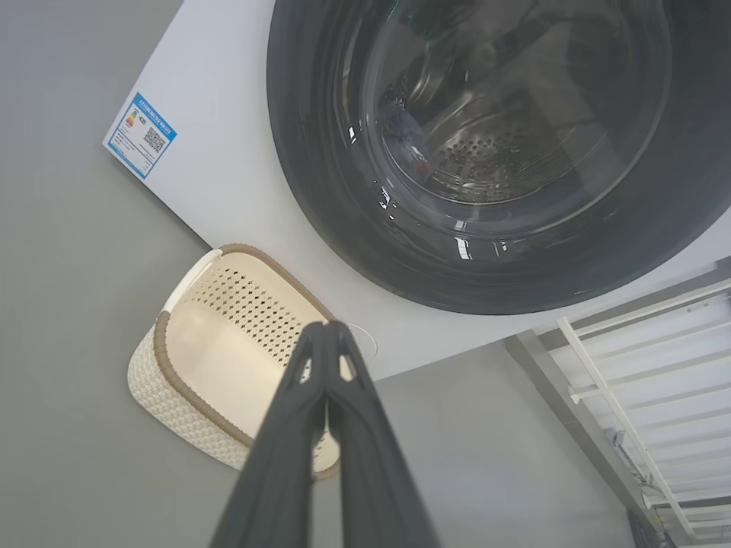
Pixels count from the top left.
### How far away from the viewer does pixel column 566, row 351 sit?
165.3 centimeters

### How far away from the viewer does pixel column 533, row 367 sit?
148.8 centimeters

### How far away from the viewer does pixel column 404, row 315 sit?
55.7 centimeters

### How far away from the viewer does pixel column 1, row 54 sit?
42.3 centimeters

